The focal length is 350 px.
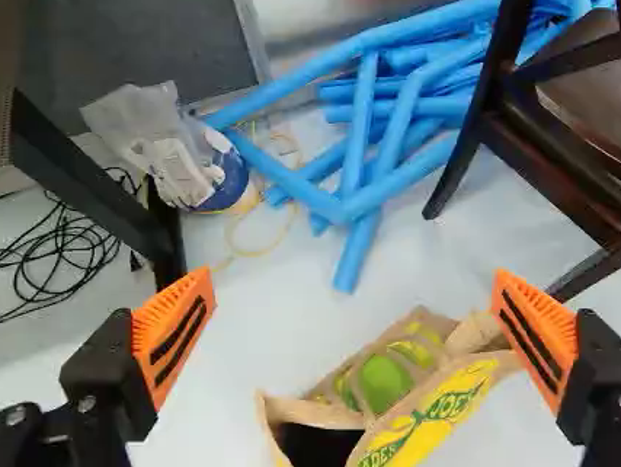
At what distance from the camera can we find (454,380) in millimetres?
545

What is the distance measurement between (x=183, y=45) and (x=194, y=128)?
23.3 cm

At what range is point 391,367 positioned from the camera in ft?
2.28

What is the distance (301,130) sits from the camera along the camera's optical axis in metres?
1.12

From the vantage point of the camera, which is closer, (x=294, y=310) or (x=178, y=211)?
(x=294, y=310)

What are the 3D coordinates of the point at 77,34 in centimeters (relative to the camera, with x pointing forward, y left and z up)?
(81.1, 52.4, 45.2)

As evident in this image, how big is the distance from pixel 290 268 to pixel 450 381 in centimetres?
49.6

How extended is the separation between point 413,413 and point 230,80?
95.3 centimetres

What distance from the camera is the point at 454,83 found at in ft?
3.16

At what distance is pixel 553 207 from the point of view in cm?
91.2

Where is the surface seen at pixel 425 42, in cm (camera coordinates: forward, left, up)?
(102.7, -36.4, 60.8)

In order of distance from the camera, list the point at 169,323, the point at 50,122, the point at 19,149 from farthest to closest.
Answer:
the point at 50,122 → the point at 19,149 → the point at 169,323

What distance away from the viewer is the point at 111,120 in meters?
0.82

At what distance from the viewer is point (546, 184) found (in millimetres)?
527

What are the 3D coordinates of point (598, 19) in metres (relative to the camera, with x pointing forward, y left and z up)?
(0.605, -0.588, 0.438)

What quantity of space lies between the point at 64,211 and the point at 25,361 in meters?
0.41

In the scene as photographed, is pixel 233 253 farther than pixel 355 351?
Yes

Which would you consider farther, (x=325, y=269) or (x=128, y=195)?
(x=325, y=269)

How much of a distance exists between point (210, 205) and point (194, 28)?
17.62 inches

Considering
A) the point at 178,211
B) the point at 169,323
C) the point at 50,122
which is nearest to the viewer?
the point at 169,323

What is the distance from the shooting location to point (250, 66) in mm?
995

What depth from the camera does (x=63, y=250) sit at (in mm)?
1032

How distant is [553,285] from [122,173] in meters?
1.20
